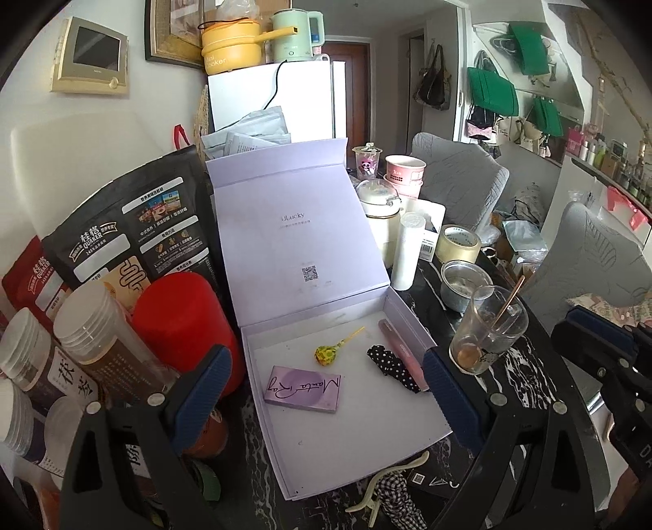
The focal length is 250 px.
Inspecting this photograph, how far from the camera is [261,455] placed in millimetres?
235

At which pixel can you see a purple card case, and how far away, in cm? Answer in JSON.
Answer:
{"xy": [302, 389], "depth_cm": 28.5}

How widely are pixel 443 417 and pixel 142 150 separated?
730mm

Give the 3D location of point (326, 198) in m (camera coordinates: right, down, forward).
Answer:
(0.003, -0.121, 0.379)

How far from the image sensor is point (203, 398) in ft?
0.258

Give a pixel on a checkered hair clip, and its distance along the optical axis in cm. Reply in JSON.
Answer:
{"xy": [390, 485], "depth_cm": 17.1}

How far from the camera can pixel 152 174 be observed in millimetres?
229

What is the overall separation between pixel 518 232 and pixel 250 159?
6.027 ft

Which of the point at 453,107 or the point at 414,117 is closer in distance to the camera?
the point at 453,107

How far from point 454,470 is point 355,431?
139 mm

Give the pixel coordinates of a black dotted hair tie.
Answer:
(390, 366)

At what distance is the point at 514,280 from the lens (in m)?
1.339

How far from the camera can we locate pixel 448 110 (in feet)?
4.977

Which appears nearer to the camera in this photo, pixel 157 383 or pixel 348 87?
pixel 157 383

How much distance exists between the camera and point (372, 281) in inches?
14.07

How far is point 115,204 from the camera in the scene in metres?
0.206

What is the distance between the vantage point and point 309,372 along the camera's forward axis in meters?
0.303

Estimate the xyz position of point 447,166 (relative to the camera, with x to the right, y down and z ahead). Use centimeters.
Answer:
(39.7, -35.5, 68.4)

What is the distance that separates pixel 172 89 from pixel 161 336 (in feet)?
2.555

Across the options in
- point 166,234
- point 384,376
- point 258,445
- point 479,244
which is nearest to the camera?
point 258,445

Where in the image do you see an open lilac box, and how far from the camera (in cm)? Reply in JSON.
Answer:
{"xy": [401, 312], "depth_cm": 34.5}

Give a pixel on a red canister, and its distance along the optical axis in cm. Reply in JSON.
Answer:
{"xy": [183, 318], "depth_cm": 20.9}

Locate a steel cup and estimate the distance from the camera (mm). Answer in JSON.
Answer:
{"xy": [464, 279], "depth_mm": 419}
